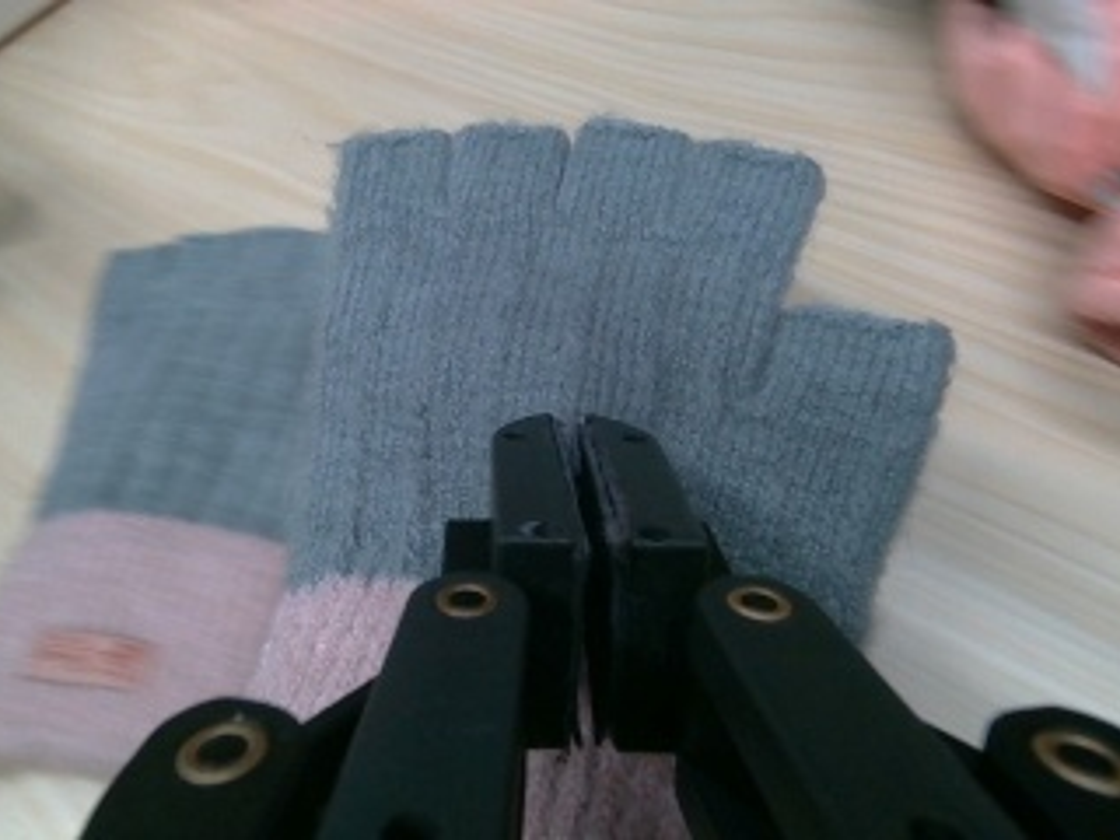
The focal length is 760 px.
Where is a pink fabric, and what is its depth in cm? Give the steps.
Position in the image: (120, 638)
Edge pixels: (94, 772), (126, 515)
Size in the image = sqrt((126 - 94)^2 + (772 - 515)^2) = 259 px
Physical size ≈ 5.8 cm
Distance from the camera = focal length * physical size / size in the image = 760 * 5.8 / 259 = 17.0 cm
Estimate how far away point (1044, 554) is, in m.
0.16
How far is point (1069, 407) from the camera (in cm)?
17.2
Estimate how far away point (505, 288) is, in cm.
13.8
